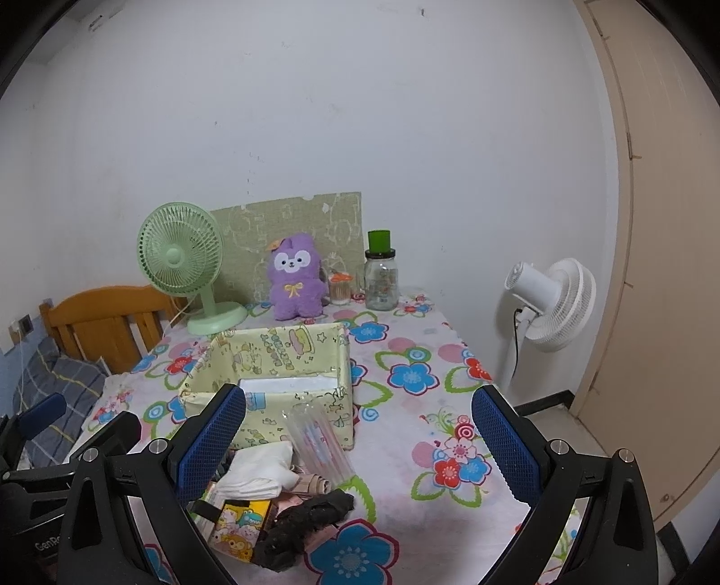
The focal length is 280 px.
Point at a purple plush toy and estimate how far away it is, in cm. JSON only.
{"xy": [298, 289], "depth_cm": 63.6}
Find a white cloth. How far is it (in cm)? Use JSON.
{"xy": [258, 474], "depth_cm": 20.8}
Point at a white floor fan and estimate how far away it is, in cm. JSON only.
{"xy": [558, 299], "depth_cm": 61.8}
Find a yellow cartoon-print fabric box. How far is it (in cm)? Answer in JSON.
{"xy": [306, 360], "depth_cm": 40.9}
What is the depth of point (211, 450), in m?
0.07
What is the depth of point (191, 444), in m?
0.07
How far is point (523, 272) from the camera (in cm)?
63.7
